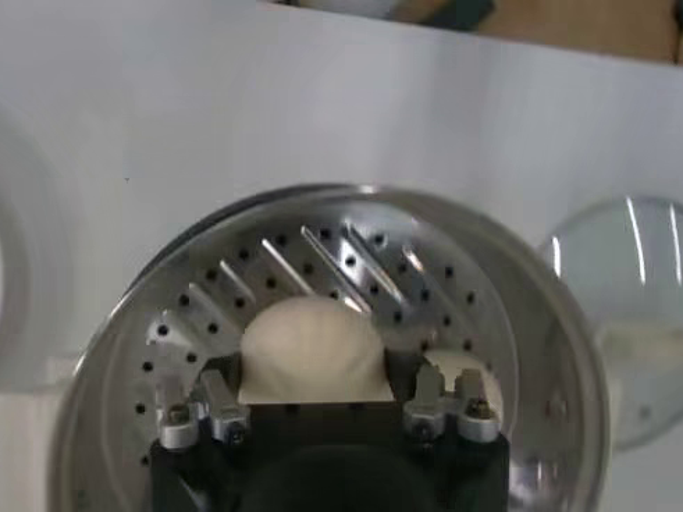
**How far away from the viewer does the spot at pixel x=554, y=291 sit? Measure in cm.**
25.7cm

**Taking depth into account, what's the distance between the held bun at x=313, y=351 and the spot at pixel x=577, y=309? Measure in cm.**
14.8cm

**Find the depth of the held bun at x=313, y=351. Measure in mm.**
225mm

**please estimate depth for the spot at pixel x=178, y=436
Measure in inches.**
5.5in

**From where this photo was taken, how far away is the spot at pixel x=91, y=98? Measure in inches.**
14.5in

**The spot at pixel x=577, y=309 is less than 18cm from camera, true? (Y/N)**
N

